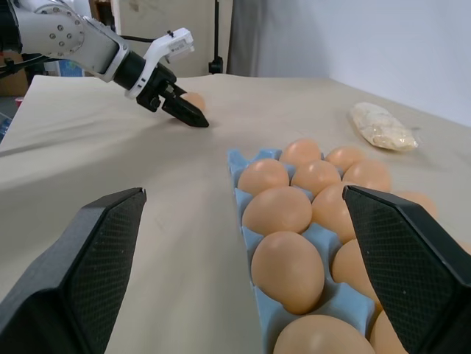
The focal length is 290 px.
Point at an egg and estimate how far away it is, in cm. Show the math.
Location: (287, 262)
Edge pixels: (258, 245), (321, 293)
Size in pixels = √((321 − 258)² + (293 − 245)²) = 79 px
True size ≈ 4.3 cm
Depth = focal length × true size / size in pixels = 290 × 4.3 / 79 = 15.8 cm
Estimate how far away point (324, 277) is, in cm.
16.7
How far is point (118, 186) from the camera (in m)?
0.284
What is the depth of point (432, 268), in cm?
6.2
